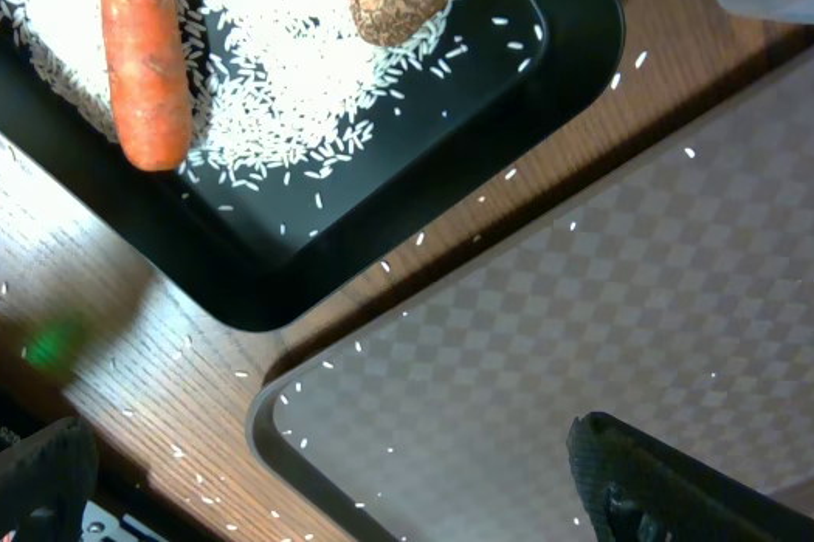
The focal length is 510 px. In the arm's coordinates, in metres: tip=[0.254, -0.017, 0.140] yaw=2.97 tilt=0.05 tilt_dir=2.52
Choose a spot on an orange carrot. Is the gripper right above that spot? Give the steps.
Orange carrot: pixel (149, 84)
Spot straight below the gripper: (318, 188)
Gap right in the picture: about -0.060 m
Gap up in the picture: about 0.047 m
Picture right, in the arm's axes = (cos(yaw), sin(yaw)) = (cos(2.97), sin(2.97)) = (-0.985, 0.171)
Picture up, in the arm's axes = (-sin(yaw), cos(yaw)) = (-0.171, -0.985)
Move = gap right * picture right + gap up * picture up = -0.060 * (-0.985, 0.171) + 0.047 * (-0.171, -0.985) = (0.051, -0.057) m
Target = tip + move = (0.254, -0.017) + (0.051, -0.057) = (0.305, -0.074) m
Length of the move = sqrt(0.051^2 + (-0.057)^2) = 0.076 m
Lined up (within 0.02 m)? 0.076 >= 0.02, so no
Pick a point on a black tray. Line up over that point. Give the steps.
Black tray: pixel (256, 273)
Spot straight below the gripper: (318, 188)
Gap right in the picture: about -0.029 m
Gap up in the picture: about -0.042 m
Picture right, in the arm's axes = (cos(yaw), sin(yaw)) = (cos(2.97), sin(2.97)) = (-0.985, 0.171)
Picture up, in the arm's axes = (-sin(yaw), cos(yaw)) = (-0.171, -0.985)
Move = gap right * picture right + gap up * picture up = -0.029 * (-0.985, 0.171) + (-0.042) * (-0.171, -0.985) = (0.036, 0.036) m
Target = tip + move = (0.254, -0.017) + (0.036, 0.036) = (0.290, 0.019) m
Length of the move = sqrt(0.036^2 + 0.036^2) = 0.051 m
Lined up to begin with (within 0.02 m)? 0.051 >= 0.02, so no
